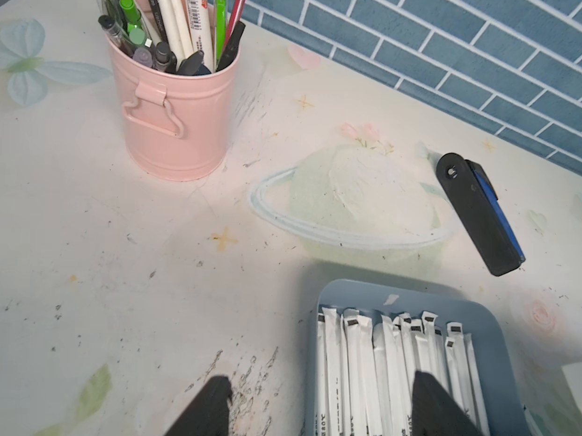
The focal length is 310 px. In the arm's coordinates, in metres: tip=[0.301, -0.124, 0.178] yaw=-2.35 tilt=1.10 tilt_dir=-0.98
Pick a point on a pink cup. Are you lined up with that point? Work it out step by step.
Pink cup: at (175, 108)
Spot straight below the gripper: (229, 406)
Gap right in the picture ≈ -0.080 m
Gap up in the picture ≈ 0.169 m
Picture right, in the arm's axes = (cos(yaw), sin(yaw)) = (cos(-2.35), sin(-2.35)) = (-0.703, -0.711)
Picture up, in the arm's axes = (-sin(yaw), cos(yaw)) = (0.711, -0.703)
Move = gap right × picture right + gap up × picture up = -0.080 × (-0.703, -0.711) + 0.169 × (0.711, -0.703) = (0.176, -0.062) m
Goal = tip + move = (0.301, -0.124) + (0.176, -0.062) = (0.477, -0.186) m
Length of the move = √(0.176² + (-0.062)²) = 0.187 m
Lined up (within 0.02 m)? 0.187 ≥ 0.02, so no
